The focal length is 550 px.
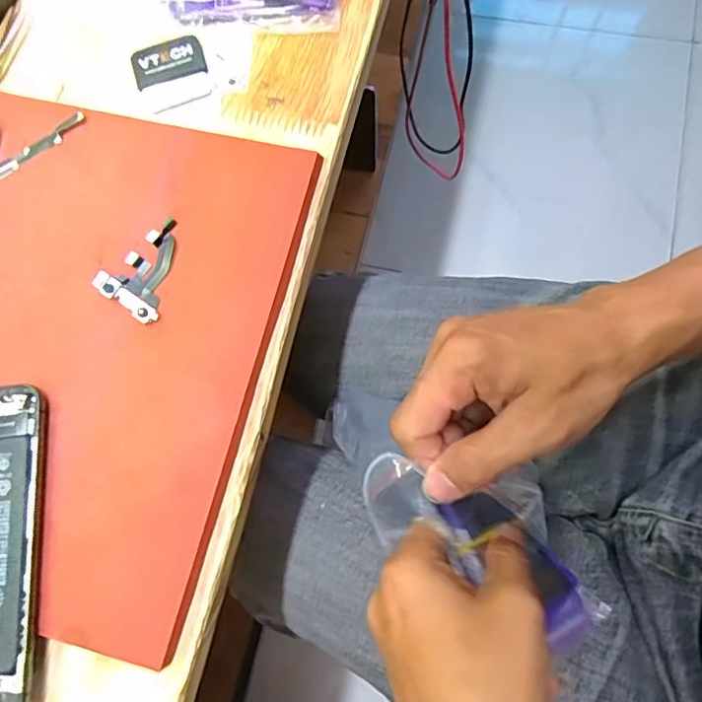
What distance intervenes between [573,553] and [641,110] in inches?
43.25

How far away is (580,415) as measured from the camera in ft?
0.771

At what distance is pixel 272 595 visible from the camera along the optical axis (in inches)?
15.07

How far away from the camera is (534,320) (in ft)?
0.829

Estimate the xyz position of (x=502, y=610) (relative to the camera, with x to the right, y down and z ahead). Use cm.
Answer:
(6.3, 10.8, 23.0)

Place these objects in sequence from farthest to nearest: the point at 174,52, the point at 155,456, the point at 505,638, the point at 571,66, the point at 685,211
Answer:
the point at 685,211
the point at 571,66
the point at 174,52
the point at 155,456
the point at 505,638

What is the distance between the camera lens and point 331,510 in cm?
35.7

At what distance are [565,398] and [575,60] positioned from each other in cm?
113.7

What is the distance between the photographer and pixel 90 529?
0.239 meters

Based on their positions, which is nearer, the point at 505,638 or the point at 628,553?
the point at 505,638

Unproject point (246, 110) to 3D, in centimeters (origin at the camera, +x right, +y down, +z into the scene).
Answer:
(-5.7, -13.1, 30.2)

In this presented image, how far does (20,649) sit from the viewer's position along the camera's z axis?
22.7cm

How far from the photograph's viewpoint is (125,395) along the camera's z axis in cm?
25.3

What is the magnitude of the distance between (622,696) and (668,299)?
23.3cm

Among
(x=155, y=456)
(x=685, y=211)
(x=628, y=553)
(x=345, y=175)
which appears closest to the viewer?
(x=155, y=456)

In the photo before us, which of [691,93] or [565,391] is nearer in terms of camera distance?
[565,391]

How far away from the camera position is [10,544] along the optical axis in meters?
0.238

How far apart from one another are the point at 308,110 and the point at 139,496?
0.213 m

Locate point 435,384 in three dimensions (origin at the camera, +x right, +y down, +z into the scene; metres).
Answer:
(0.037, 0.014, 0.242)

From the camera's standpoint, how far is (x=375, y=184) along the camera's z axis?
989 mm

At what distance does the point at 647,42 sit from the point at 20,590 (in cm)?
137.9

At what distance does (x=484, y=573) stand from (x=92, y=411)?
0.200 meters

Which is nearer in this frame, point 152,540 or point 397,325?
point 152,540
